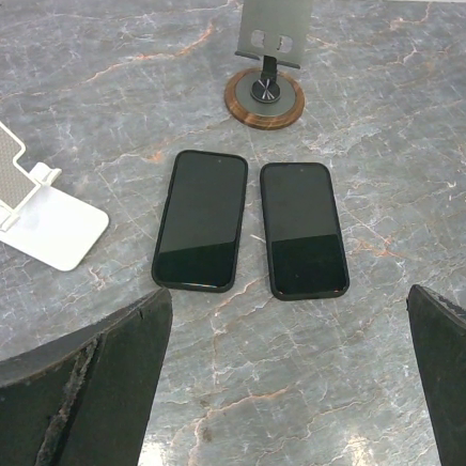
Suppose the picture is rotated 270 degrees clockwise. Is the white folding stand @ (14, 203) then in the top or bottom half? bottom
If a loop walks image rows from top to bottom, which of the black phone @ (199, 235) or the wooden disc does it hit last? the black phone
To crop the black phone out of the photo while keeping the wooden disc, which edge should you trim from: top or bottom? bottom
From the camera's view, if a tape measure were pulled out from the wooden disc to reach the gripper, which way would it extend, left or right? right
